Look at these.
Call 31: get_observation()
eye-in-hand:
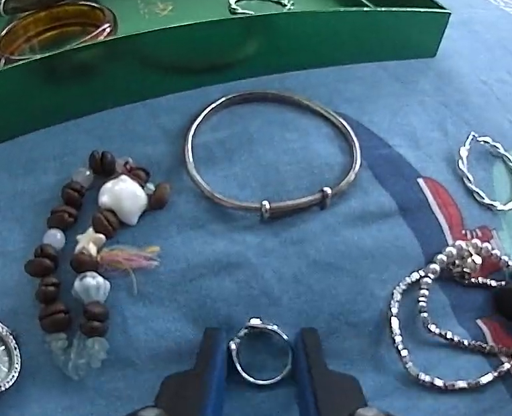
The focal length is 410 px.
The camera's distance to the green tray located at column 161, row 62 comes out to 7 in.
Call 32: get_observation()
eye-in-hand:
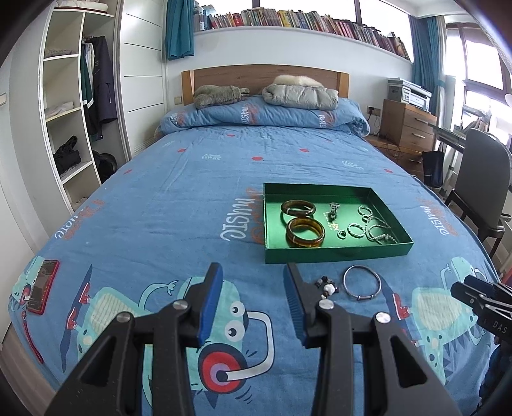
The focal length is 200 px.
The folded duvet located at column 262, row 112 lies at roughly 48 in from the camera.
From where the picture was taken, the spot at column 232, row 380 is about 7 in away.
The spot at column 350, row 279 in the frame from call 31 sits 5 in from the camera.
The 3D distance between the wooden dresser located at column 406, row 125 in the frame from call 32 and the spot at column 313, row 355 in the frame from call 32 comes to 76 in.
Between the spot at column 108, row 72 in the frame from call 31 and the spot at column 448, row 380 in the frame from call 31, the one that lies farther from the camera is the spot at column 108, row 72 in the frame from call 31.
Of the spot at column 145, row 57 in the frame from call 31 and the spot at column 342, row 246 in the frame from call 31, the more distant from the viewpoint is the spot at column 145, row 57 in the frame from call 31.
